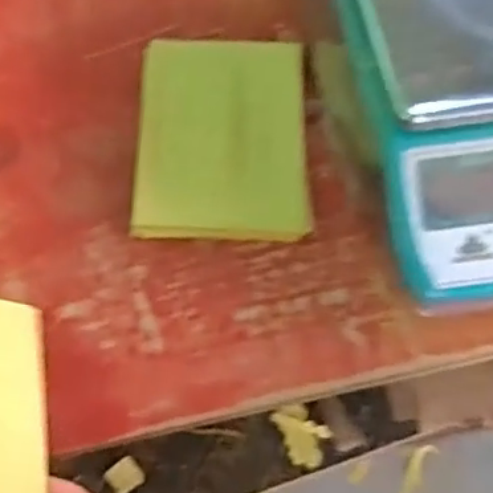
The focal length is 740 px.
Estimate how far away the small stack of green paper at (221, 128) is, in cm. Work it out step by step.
Opposite edges: (221, 40), (221, 240)
Real size ≈ 14.7 cm
Apparent size = 240 - 40 = 200 px
Distance from the camera = focal length · real size / apparent size = 740 · 14.7 / 200 = 54.4 cm
